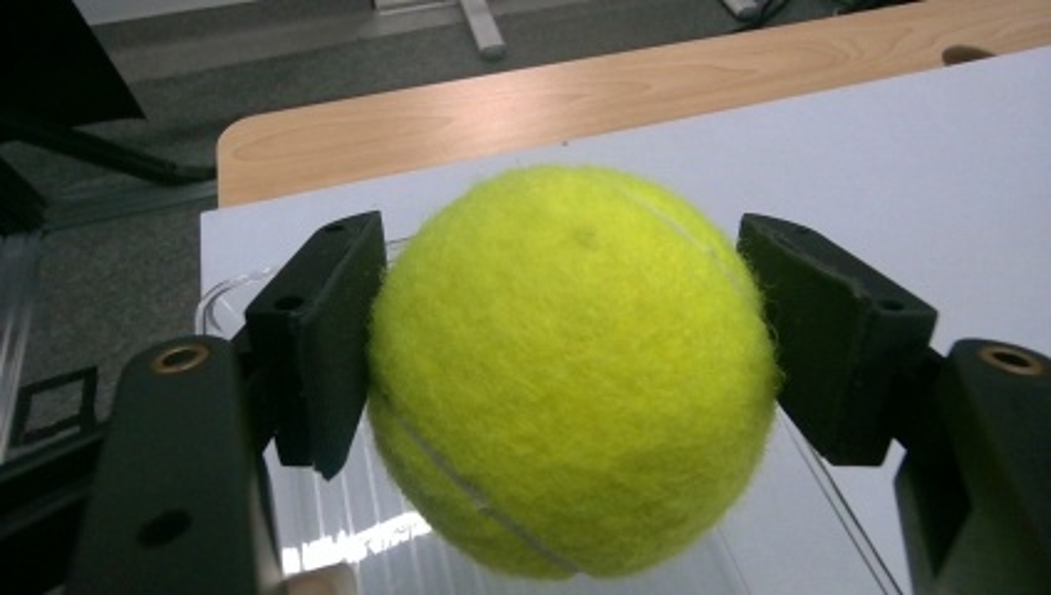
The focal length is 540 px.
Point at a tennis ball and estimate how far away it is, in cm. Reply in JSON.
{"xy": [571, 353], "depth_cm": 7.6}
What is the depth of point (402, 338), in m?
0.09
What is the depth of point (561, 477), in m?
0.08
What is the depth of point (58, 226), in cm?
110.3
